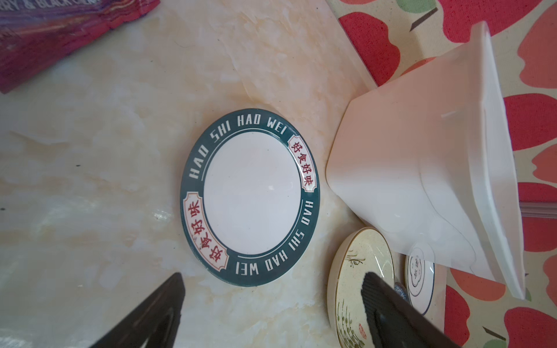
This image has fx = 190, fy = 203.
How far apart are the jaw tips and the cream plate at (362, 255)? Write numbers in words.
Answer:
twelve inches
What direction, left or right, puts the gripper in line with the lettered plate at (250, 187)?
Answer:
left
